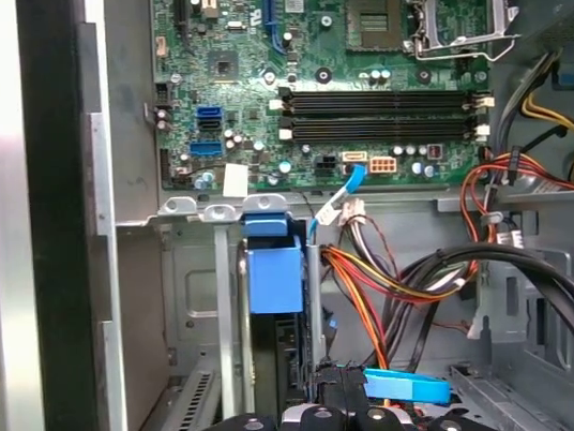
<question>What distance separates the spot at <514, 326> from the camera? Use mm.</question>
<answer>275 millimetres</answer>
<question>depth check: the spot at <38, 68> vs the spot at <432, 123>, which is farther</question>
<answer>the spot at <432, 123></answer>
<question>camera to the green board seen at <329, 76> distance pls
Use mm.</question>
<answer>313 millimetres</answer>
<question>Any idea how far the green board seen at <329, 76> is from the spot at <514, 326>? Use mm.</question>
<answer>218 millimetres</answer>
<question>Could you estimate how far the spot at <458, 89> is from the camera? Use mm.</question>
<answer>316 millimetres</answer>
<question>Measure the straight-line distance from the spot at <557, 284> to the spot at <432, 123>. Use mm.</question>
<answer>144 millimetres</answer>
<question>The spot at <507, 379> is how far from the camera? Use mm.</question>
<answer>301 millimetres</answer>
